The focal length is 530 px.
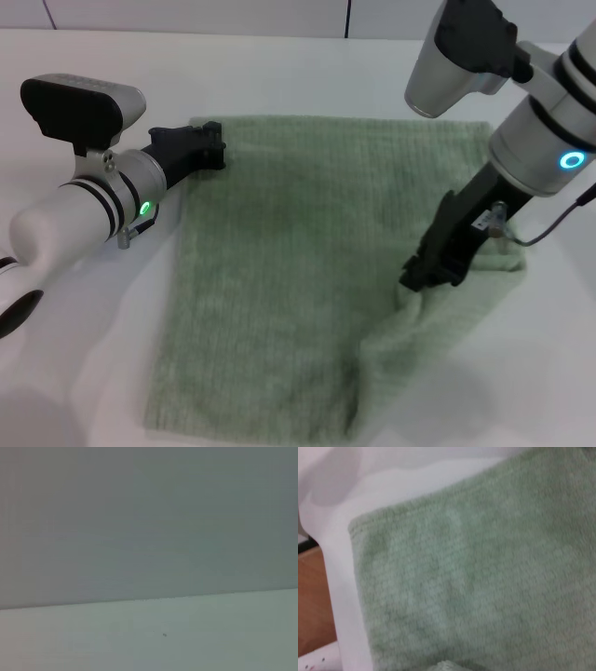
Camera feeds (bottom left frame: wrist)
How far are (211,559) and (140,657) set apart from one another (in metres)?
0.090

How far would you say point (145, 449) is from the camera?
30.5 centimetres

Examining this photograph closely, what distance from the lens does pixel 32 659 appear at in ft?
0.986

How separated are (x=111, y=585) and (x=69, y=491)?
75 mm

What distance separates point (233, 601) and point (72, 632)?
11.5 cm

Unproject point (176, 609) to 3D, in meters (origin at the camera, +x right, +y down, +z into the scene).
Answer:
(0.019, 0.034, 0.358)

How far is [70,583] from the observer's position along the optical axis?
346 millimetres

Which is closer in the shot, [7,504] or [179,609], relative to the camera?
[7,504]

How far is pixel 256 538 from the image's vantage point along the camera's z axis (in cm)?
35.7

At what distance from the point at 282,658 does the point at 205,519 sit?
3.89 inches

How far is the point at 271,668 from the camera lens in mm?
301

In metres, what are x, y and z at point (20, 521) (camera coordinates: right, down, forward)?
(-0.074, -0.022, 0.315)

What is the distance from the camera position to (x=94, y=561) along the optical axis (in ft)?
1.116

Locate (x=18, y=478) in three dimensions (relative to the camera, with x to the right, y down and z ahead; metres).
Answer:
(-0.072, -0.045, 0.300)

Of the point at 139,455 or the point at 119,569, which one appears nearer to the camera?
the point at 139,455

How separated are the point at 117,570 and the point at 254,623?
0.096 metres

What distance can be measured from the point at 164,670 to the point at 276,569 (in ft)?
0.417

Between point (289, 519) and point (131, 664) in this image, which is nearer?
point (131, 664)

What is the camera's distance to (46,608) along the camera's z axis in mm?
352

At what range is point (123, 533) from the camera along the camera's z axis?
1.093 feet

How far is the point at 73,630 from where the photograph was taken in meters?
0.330
